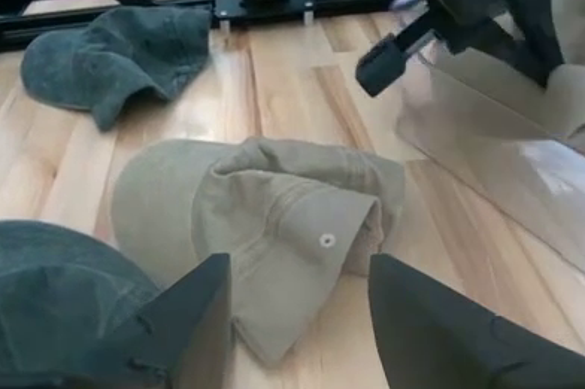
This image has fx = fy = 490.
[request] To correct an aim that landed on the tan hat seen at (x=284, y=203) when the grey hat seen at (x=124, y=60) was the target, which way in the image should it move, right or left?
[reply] left
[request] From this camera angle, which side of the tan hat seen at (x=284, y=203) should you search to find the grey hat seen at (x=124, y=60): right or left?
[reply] left
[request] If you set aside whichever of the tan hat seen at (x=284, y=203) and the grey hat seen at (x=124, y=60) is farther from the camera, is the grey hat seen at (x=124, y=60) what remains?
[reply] no
